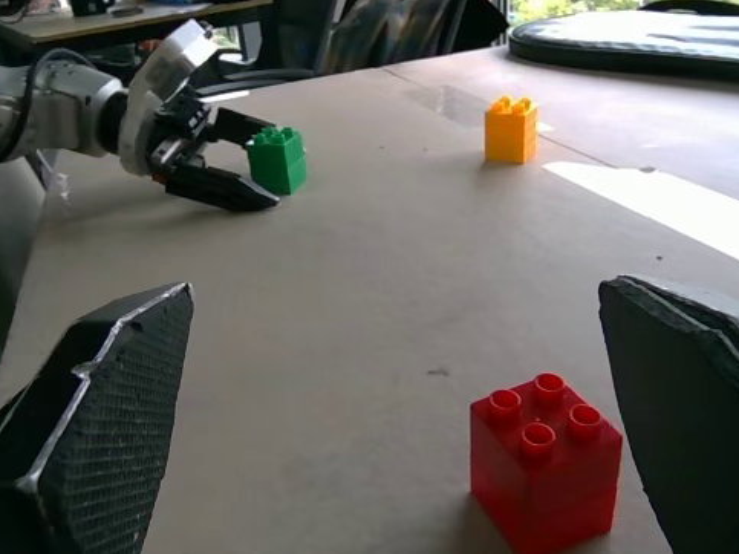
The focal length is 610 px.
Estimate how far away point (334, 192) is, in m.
0.43
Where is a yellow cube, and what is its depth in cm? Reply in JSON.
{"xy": [510, 121], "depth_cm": 42.8}
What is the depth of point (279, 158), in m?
0.43
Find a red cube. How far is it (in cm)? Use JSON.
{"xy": [546, 450], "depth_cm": 15.9}
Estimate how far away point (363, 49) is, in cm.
99.7
